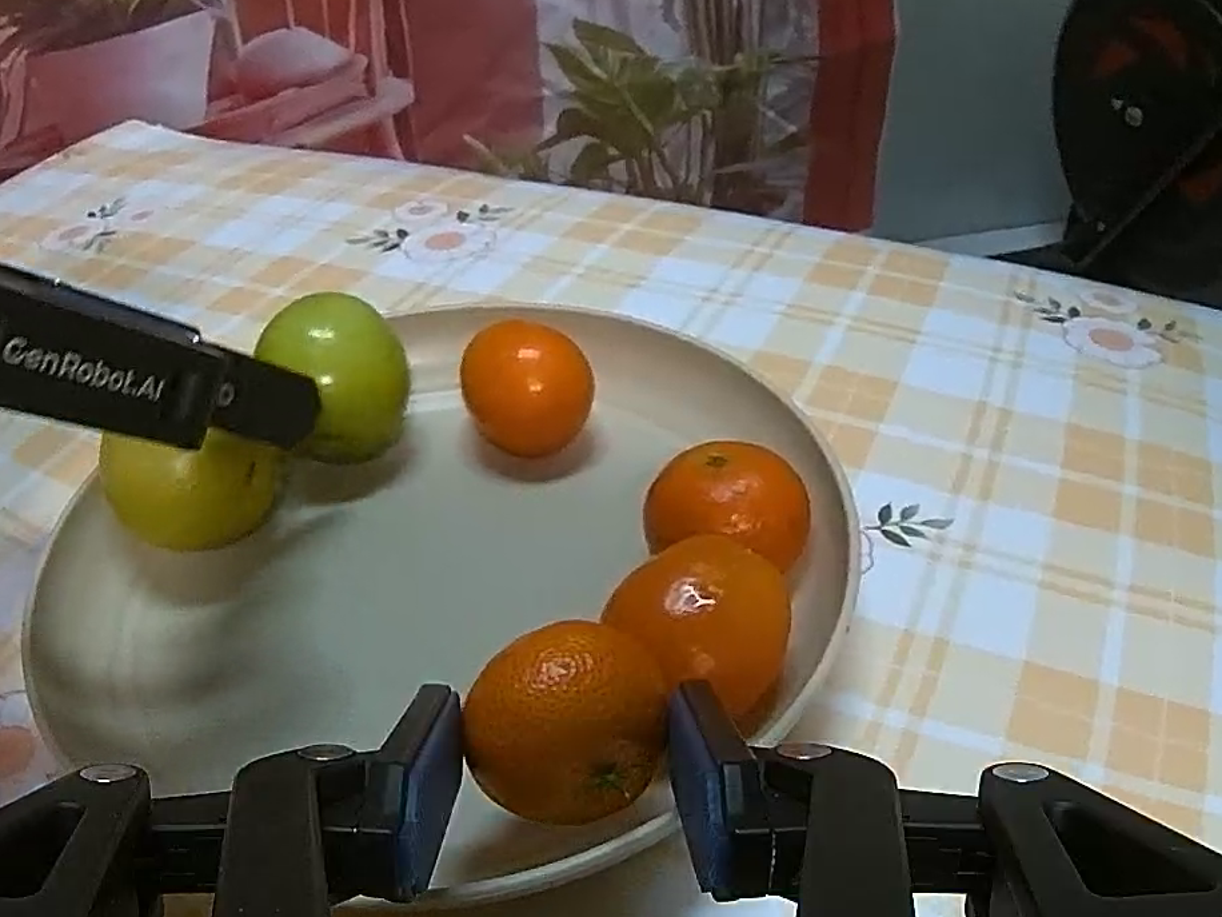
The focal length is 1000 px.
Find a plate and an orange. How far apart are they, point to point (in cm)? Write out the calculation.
Plate: pixel (399, 569), depth ≈ 24.6 cm
Orange: pixel (570, 713), depth ≈ 13.1 cm
Gap across the image ≈ 4.3 cm
Depth gap = 24.6 − 13.1 = 11.5 cm
Distance = √(gap across the image² + depth gap²) = √(4.3² + 11.5²) = 12.3 cm
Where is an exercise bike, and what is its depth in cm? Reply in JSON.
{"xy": [1199, 51], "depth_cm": 92.0}
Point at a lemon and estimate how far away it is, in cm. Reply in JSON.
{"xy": [207, 497], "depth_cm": 22.7}
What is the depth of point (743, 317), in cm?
34.0
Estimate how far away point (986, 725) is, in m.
0.198
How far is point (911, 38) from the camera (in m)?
1.287
